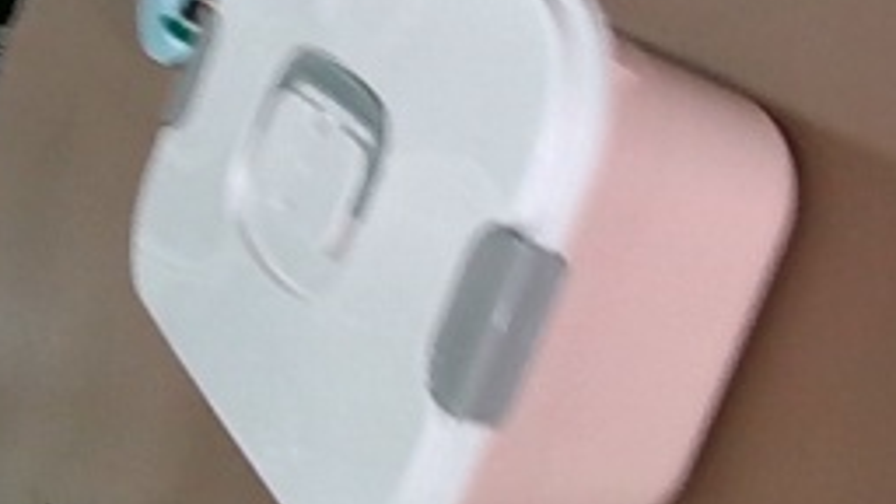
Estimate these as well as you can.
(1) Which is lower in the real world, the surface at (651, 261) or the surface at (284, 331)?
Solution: Of the surface at (651, 261) and the surface at (284, 331), the surface at (651, 261) is lower.
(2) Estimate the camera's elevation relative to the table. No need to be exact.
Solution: The lens's height over the table is 428 mm.
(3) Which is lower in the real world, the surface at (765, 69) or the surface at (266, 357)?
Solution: Of the surface at (765, 69) and the surface at (266, 357), the surface at (765, 69) is lower.
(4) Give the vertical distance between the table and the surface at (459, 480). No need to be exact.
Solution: Measured up from the table, the surface at (459, 480) is at 138 mm.
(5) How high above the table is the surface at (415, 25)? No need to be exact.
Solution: Relative to the table, the height of the surface at (415, 25) is 153 mm.
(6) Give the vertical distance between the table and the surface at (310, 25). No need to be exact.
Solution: Relative to the table, the height of the surface at (310, 25) is 152 mm.
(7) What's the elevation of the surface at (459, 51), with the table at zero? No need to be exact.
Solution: Relative to the table, the height of the surface at (459, 51) is 152 mm.
